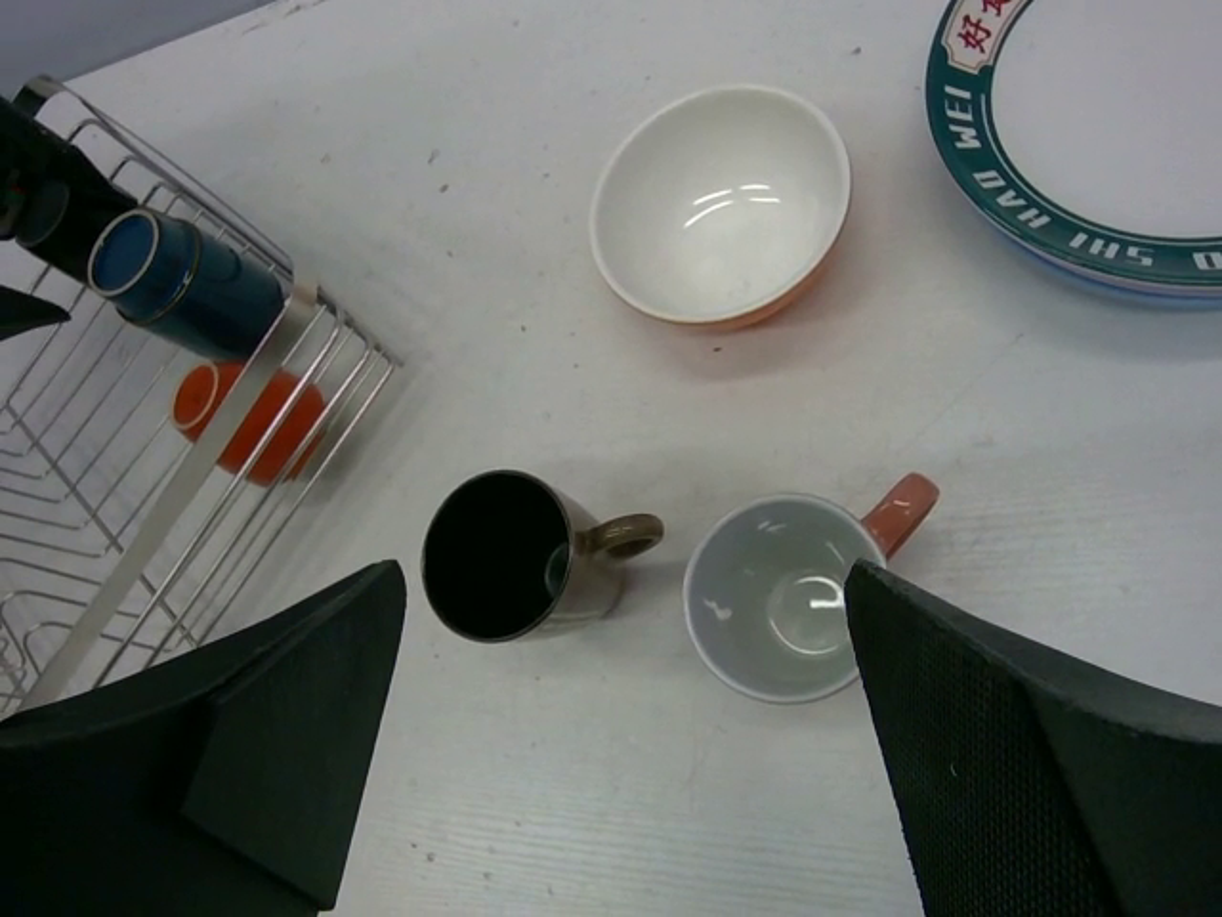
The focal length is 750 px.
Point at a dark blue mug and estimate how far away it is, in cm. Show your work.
Location: (176, 281)
Opposite edges: (159, 336), (208, 236)
Size in the image = √((208 - 159)² + (336 - 236)²) = 111 px
Real size ≈ 6.0 cm
Depth = focal length · real size / size in the image = 750 · 6.0 / 111 = 40.5 cm
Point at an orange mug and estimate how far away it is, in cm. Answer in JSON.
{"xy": [205, 386], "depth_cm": 37.6}
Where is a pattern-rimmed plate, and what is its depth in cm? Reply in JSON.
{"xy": [1062, 125], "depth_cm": 30.8}
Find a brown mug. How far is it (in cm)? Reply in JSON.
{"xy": [520, 564], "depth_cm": 35.0}
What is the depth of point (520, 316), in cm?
41.6
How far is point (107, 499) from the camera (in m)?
0.50
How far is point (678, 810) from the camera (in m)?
0.32
